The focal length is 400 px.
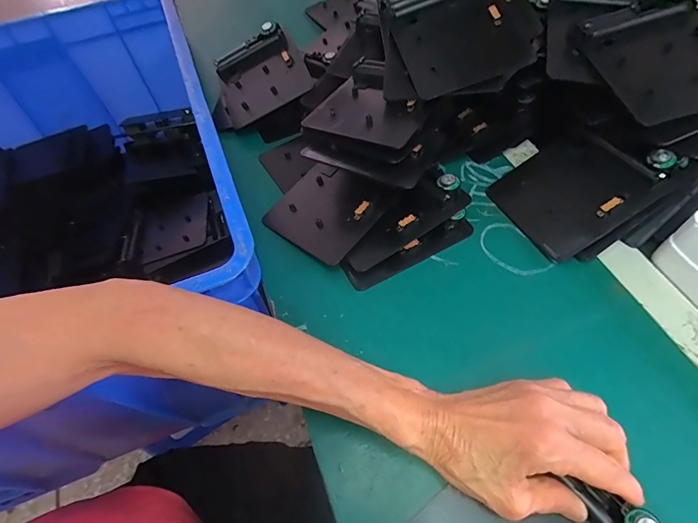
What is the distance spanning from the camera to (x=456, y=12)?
0.399 meters

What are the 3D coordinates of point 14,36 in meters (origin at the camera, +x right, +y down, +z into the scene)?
(-0.529, -0.356, 0.629)

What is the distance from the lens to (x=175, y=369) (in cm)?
24.1

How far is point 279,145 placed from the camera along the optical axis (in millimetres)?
489

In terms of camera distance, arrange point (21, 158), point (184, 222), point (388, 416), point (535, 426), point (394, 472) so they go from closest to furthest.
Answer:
point (535, 426)
point (388, 416)
point (394, 472)
point (184, 222)
point (21, 158)

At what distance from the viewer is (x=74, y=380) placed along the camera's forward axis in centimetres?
22.1

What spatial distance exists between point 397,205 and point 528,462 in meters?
0.236

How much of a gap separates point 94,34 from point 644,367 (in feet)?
2.913

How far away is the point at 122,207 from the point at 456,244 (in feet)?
1.739

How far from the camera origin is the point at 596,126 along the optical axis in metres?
0.363

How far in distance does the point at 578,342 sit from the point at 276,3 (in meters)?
0.995

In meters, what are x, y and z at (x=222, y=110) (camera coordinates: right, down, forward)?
(-0.160, -0.190, 0.501)

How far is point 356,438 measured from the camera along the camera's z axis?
29.3 centimetres

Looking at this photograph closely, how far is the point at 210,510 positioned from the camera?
0.420 meters

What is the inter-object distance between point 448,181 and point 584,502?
0.869 feet

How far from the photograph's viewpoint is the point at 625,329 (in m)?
0.334

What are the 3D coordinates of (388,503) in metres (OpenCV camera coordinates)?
(0.028, 0.167, 0.274)

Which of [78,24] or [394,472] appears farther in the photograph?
[78,24]

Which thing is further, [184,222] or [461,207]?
[184,222]

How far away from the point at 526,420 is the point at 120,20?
0.792 m

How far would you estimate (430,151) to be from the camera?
0.404m

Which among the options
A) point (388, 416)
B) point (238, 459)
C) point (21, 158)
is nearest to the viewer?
point (388, 416)

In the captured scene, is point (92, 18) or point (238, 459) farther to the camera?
point (92, 18)
